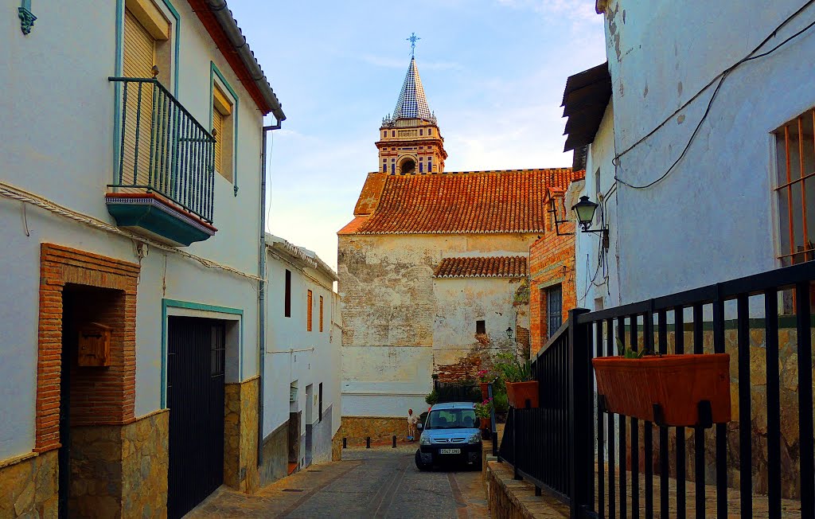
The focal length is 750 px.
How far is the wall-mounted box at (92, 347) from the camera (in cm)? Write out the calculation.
Endpoints: (94, 322), (94, 367)
Actual size: about 37.7 cm
Size in the image = 367 - 322 = 45 px
Distance from the camera = focal length * actual size / size in the image = 750 * 37.7 / 45 = 628.3 cm
